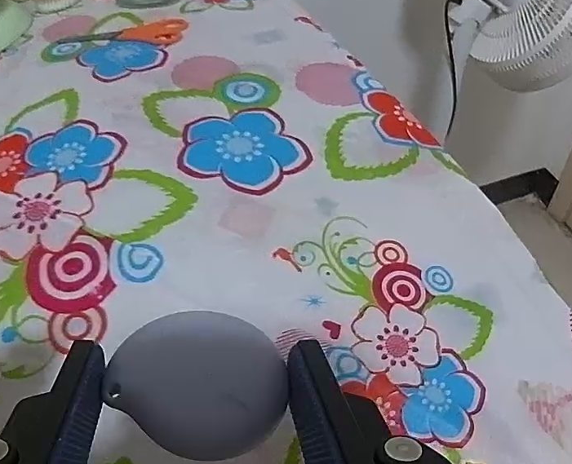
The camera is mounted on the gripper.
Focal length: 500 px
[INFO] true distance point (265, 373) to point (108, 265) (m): 0.16
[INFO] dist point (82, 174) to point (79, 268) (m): 0.08
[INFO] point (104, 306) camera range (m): 0.23
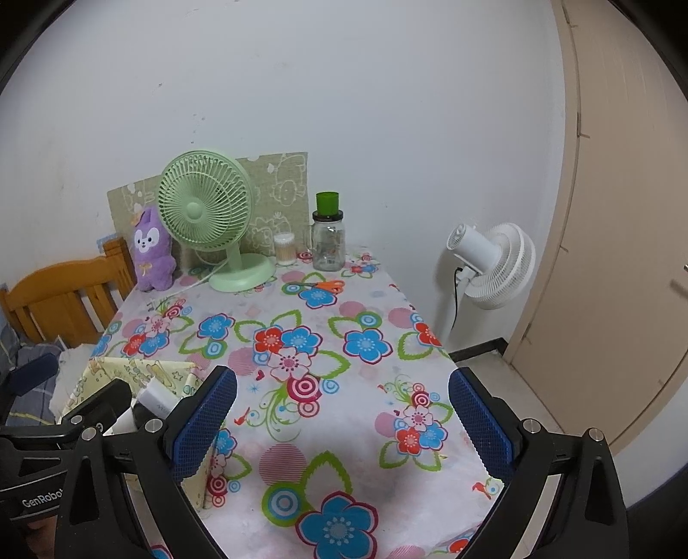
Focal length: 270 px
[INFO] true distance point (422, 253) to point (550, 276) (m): 0.70
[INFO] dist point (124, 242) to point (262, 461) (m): 0.72
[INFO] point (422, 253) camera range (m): 0.86
